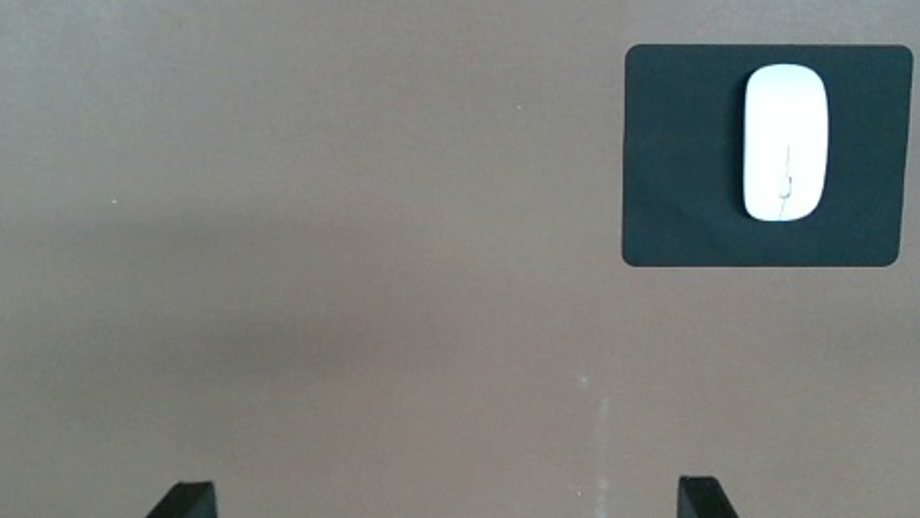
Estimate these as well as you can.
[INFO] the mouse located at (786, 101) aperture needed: 0.059m
